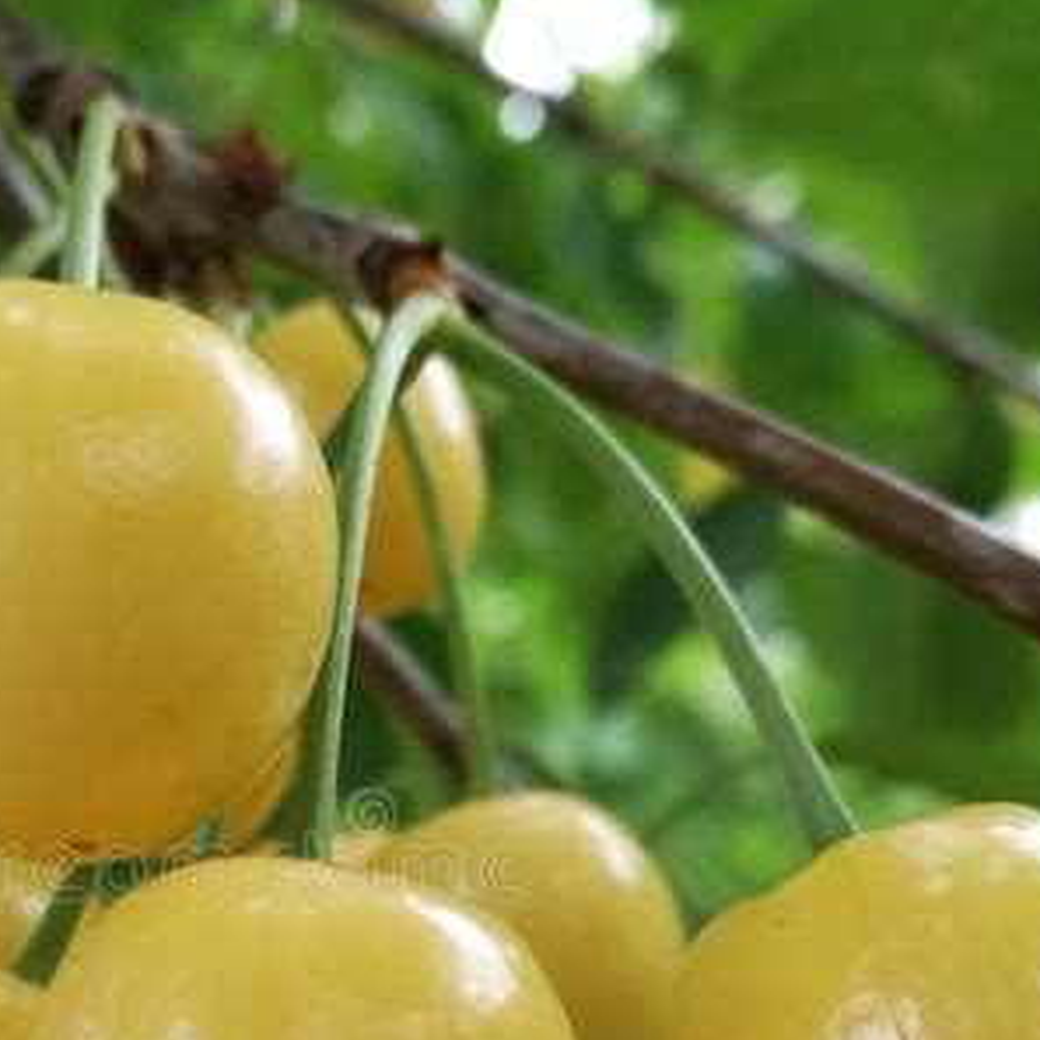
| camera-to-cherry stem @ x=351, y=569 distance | 13.4 centimeters |
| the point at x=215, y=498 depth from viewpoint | 12.4 centimeters |
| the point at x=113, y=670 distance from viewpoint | 12.4 centimeters |
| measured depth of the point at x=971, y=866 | 13.1 centimeters |
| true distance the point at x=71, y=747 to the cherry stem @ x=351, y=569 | 1.6 centimeters |
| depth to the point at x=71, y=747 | 12.5 centimeters |
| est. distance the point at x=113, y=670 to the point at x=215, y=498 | 0.8 centimeters |
